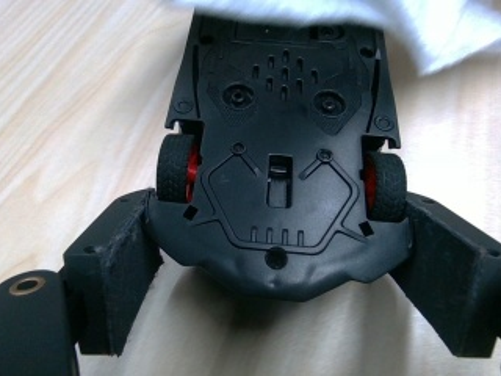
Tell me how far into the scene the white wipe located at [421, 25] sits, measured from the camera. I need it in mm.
Looks like 105 mm.
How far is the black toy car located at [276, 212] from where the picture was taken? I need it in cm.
The depth is 7.7 cm.
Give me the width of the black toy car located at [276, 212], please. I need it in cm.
Maybe 5.9 cm.
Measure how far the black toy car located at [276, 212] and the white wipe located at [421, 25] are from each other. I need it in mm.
Straight line: 79 mm.
